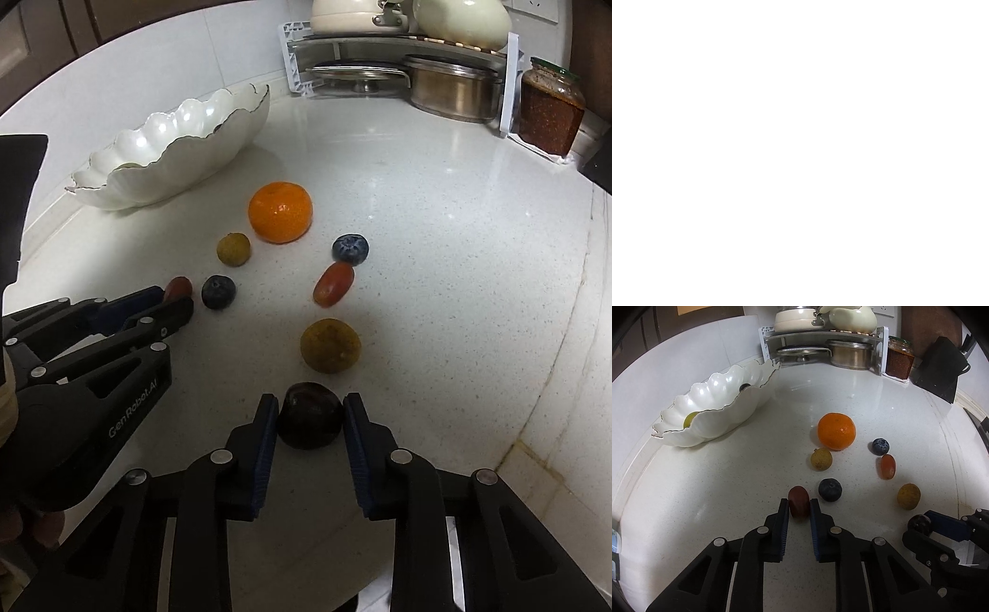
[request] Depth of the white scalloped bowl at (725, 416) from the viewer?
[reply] about 15.9 cm
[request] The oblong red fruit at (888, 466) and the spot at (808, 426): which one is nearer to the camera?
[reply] the oblong red fruit at (888, 466)
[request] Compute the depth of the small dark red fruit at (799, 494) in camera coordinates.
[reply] about 12.2 cm
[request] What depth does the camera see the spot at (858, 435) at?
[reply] about 17.9 cm
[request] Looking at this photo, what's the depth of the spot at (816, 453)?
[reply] about 14.4 cm
